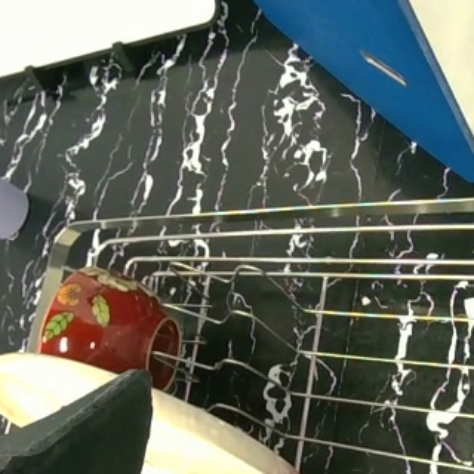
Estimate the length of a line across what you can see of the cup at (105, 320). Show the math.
Real size ≈ 9.2 cm
Edge pixels: (50, 304), (179, 343)
Size in pixels = √((179 − 50)² + (343 − 304)²) = 135 px
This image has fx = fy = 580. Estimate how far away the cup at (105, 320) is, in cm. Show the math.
Distance = focal length × real size / size in pixels = 580 × 9.2 / 135 = 39.5 cm
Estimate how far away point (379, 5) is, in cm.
25.6
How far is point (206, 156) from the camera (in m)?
0.541
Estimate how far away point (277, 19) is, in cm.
49.4
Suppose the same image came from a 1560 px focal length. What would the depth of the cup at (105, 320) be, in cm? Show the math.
Distance = focal length × real size / size in pixels = 1560 × 9.2 / 135 = 106.3 cm
